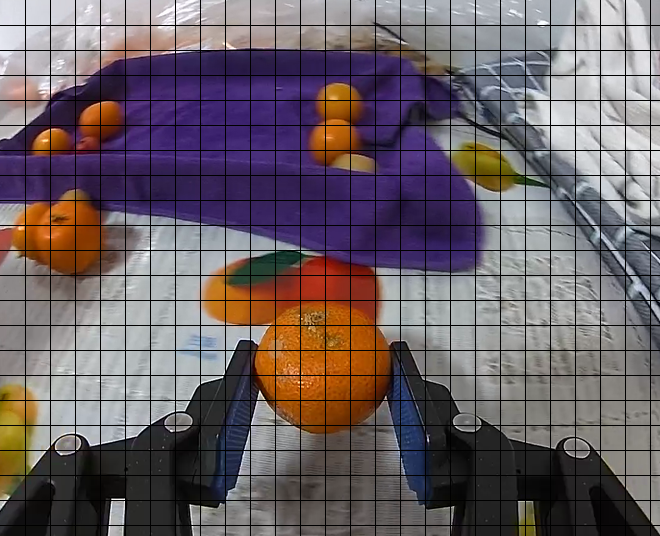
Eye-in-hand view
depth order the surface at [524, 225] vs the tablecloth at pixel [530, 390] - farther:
The surface at [524, 225].
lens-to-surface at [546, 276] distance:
18 centimetres.
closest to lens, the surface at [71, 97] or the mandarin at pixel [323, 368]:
The mandarin at pixel [323, 368].
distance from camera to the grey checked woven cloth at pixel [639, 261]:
16 centimetres.
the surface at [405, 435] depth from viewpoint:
9 centimetres.
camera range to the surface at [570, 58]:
27 centimetres.
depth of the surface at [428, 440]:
7 centimetres.
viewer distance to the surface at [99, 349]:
15 centimetres.
